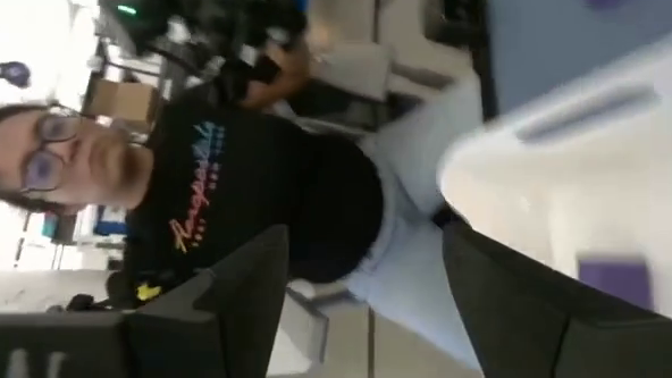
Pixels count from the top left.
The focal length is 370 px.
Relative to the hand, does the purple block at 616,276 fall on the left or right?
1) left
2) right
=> 2) right
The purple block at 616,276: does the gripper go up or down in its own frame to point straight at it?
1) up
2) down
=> 2) down
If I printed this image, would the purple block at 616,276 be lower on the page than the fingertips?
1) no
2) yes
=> 2) yes
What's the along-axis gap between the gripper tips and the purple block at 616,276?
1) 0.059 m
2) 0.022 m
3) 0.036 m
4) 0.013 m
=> 1) 0.059 m
